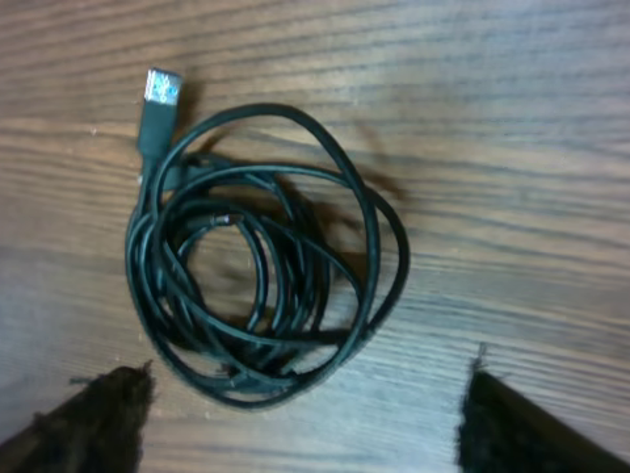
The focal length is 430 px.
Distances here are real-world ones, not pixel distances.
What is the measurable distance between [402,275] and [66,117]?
0.19m

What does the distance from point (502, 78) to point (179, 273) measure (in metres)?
0.16

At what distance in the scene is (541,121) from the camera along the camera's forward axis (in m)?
0.17

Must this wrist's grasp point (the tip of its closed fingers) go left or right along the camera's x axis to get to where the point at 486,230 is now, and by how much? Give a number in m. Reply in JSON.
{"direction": "right", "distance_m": 0.073}

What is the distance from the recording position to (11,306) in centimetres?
26.3

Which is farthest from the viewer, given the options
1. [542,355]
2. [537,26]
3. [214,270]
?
[214,270]

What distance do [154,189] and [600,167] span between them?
0.598 feet

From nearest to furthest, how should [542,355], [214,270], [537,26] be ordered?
[537,26] < [542,355] < [214,270]

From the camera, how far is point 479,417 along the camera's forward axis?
0.09 meters

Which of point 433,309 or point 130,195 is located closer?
point 433,309

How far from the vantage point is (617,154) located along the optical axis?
0.16 meters

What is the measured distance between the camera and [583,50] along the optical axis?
15.5cm

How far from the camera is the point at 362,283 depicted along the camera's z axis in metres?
0.20

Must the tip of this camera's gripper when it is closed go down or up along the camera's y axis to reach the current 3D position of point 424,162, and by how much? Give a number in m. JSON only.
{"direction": "up", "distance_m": 0.066}

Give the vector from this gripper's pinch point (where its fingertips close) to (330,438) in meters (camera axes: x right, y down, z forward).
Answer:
(0.009, 0.073, 0.132)

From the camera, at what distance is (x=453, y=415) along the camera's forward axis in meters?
0.21

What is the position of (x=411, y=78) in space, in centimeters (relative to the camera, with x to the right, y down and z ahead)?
(3.9, -6.4, 17.2)

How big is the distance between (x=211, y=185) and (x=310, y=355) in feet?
0.32

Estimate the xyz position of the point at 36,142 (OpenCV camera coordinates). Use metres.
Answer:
(-0.151, -0.051, 0.227)

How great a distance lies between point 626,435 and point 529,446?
0.17 metres

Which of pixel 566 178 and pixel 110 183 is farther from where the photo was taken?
pixel 110 183

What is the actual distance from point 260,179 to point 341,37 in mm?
68

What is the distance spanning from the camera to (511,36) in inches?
6.29

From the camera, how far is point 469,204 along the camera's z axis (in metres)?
0.18

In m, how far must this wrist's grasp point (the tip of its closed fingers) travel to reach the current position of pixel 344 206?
0.11

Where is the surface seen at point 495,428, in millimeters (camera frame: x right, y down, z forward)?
(34, 36, 80)
